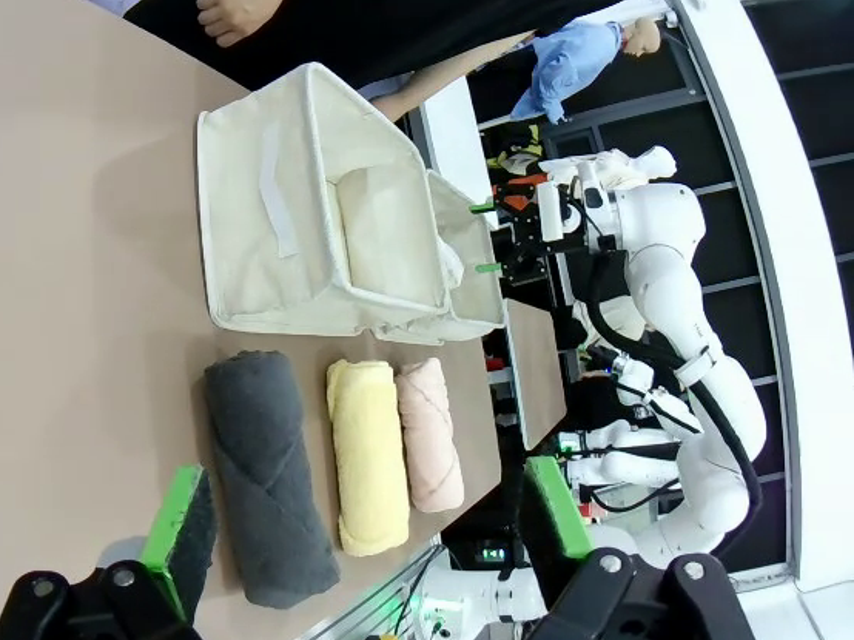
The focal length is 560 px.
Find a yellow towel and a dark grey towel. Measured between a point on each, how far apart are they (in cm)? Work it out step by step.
Yellow towel: pixel (363, 400), depth: about 59.4 cm
Dark grey towel: pixel (284, 551), depth: about 40.8 cm
Gap across the image: about 11.3 cm
Depth gap = 59.4 - 40.8 = 18.6 cm
Distance = sqrt(gap across the image^2 + depth gap^2) = sqrt(11.3^2 + 18.6^2) = 21.8 cm
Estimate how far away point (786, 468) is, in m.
3.32
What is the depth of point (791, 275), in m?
3.31
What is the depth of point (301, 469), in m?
0.45
